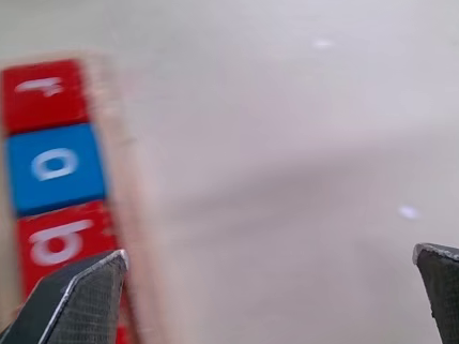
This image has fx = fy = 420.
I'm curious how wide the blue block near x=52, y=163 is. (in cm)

3.1 centimetres

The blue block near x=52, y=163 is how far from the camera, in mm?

150 millimetres

